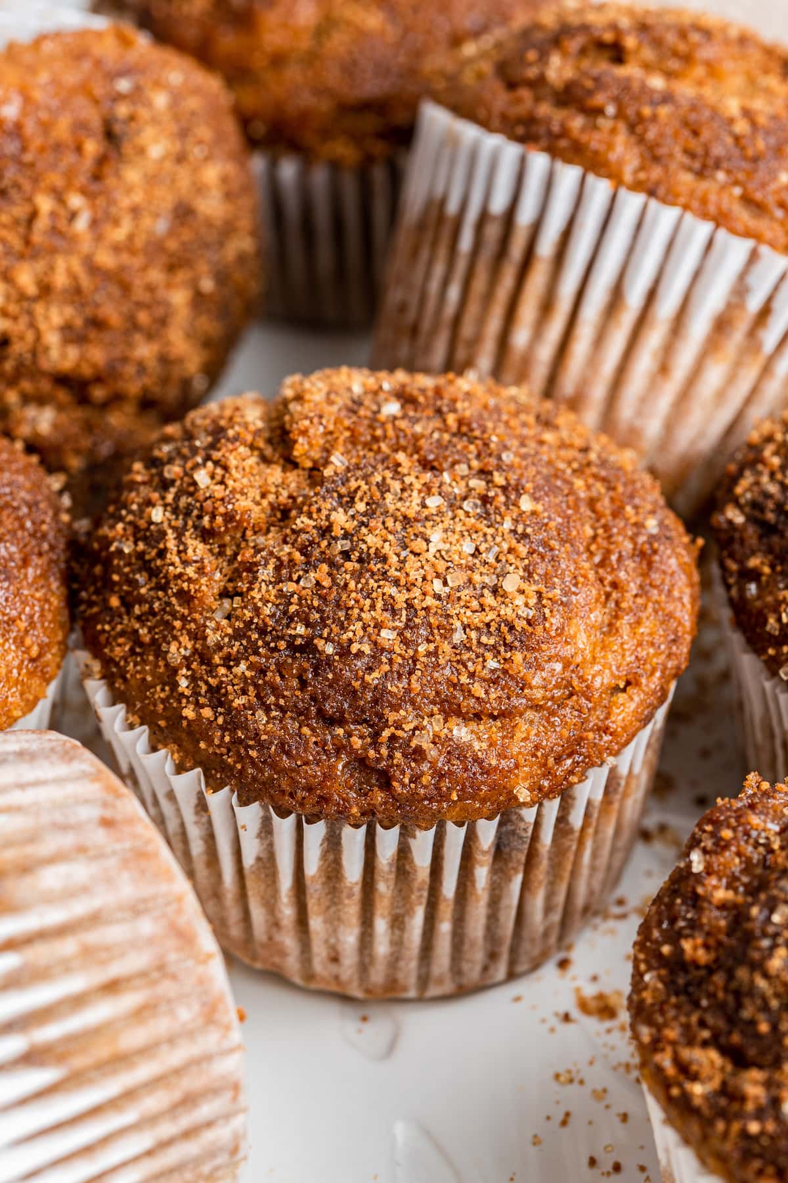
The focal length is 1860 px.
**Q: distance between the muffin @ (x=391, y=672) and the white paper liner @ (x=393, y=875)?**
2.7cm

**Please report the distance between the lens and the point at (x=139, y=374).**
26.4cm

**Kindly provide the distance between the point at (x=304, y=706) and the point at (x=657, y=622).**
4.4cm

